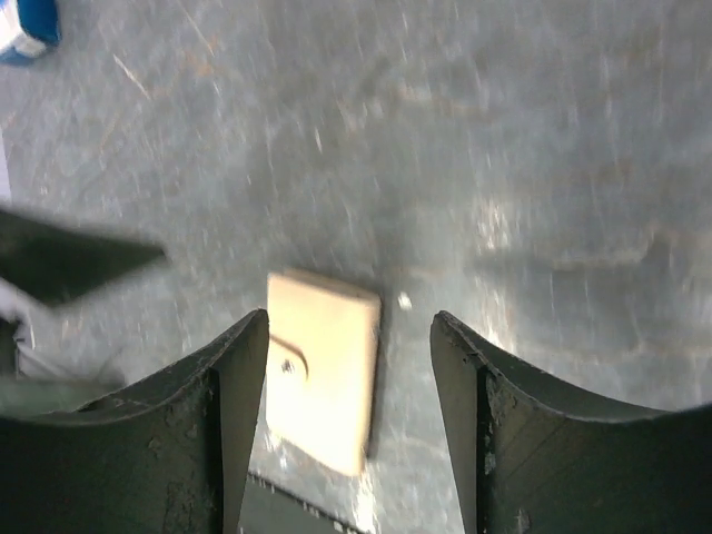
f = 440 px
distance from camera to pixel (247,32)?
27.0 cm
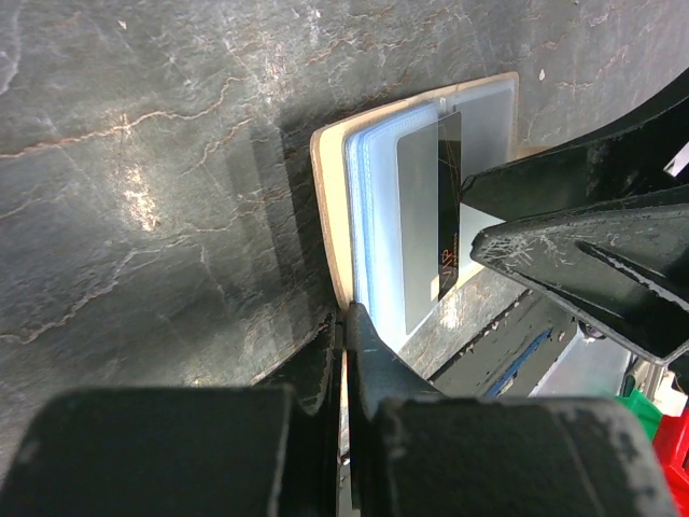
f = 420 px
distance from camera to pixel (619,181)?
19.1 cm
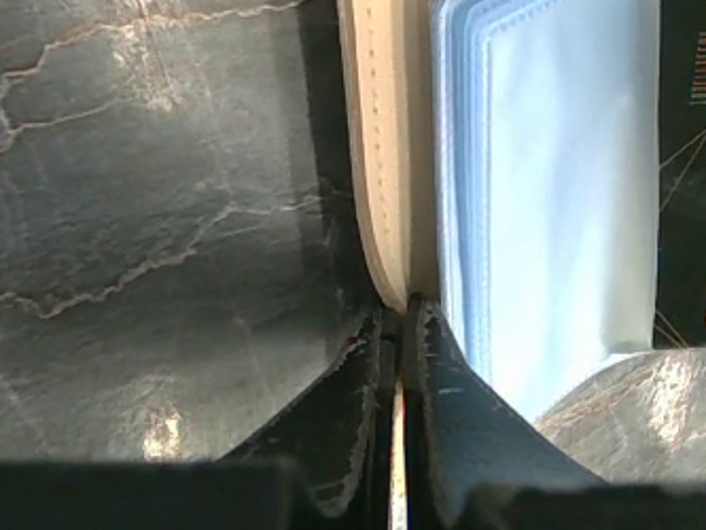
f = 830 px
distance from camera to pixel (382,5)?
11.8 cm
